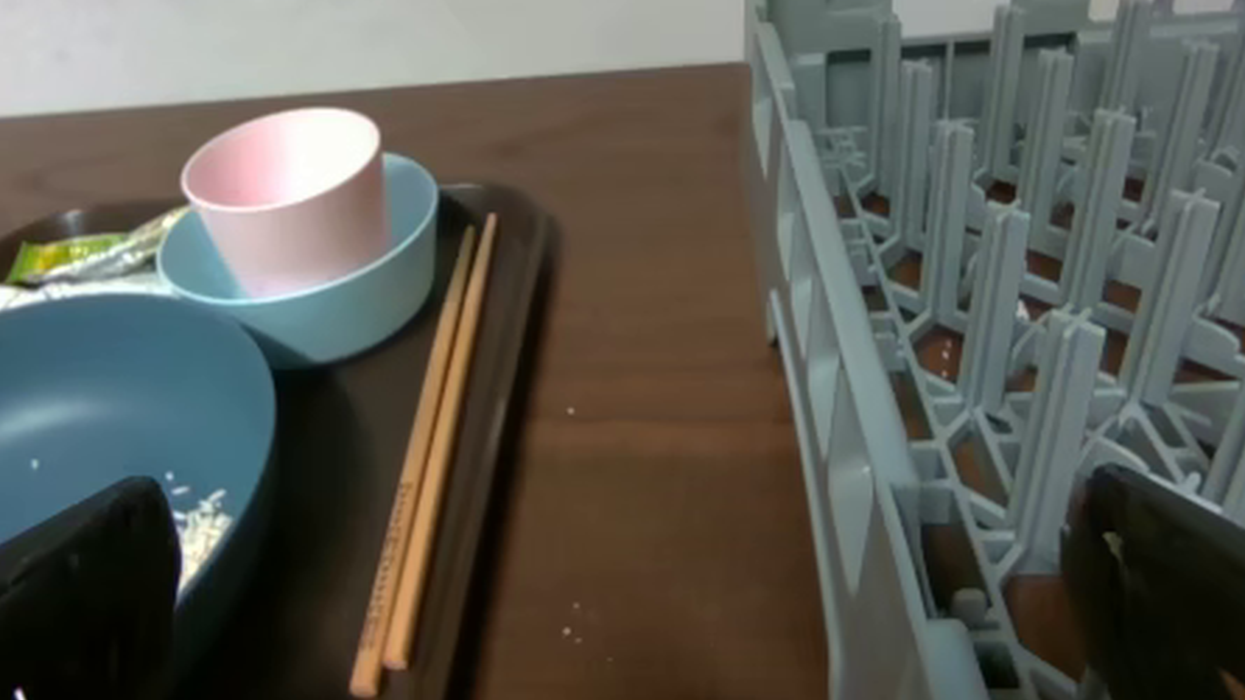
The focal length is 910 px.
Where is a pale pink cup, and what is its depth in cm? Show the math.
Position in the image: (320, 208)
Edge pixels: (208, 228), (380, 171)
Size in pixels = √((380 − 208)² + (228 − 171)²) = 181 px
True size ≈ 6.6 cm
Distance from the camera = focal length × true size ÷ size in pixels = 910 × 6.6 ÷ 181 = 33.2 cm
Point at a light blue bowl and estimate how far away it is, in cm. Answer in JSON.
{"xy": [314, 326], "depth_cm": 36.1}
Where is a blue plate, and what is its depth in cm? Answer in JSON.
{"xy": [107, 387], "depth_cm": 35.2}
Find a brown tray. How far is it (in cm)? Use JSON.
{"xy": [269, 673], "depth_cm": 26.4}
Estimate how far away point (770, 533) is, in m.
0.293
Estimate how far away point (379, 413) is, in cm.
35.4
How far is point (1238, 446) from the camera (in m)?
0.241
